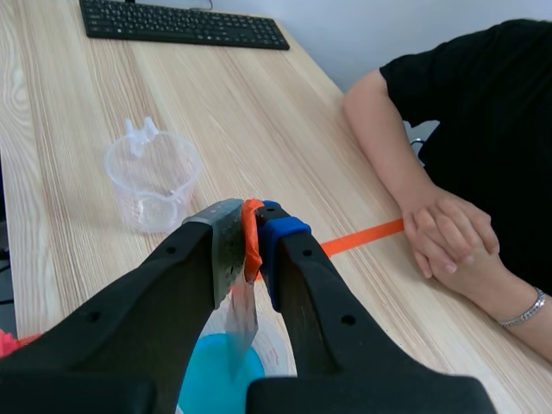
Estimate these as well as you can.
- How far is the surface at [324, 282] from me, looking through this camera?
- From where the picture was taken, the surface at [324, 282] is about 7.8 centimeters away.
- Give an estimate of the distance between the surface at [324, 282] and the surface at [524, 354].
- The real-world distance between the surface at [324, 282] and the surface at [524, 354] is approximately 50.1 centimeters.
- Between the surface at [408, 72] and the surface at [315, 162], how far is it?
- The surface at [315, 162] and the surface at [408, 72] are 23.6 centimeters apart.
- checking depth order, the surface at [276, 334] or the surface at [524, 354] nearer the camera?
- Of the two, the surface at [276, 334] and the surface at [524, 354], the one nearest the camera is the surface at [276, 334].
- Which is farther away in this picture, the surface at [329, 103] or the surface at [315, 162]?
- For the surface at [329, 103] versus the surface at [315, 162], the deeper object is the surface at [329, 103].
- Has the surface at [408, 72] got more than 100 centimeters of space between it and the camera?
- No
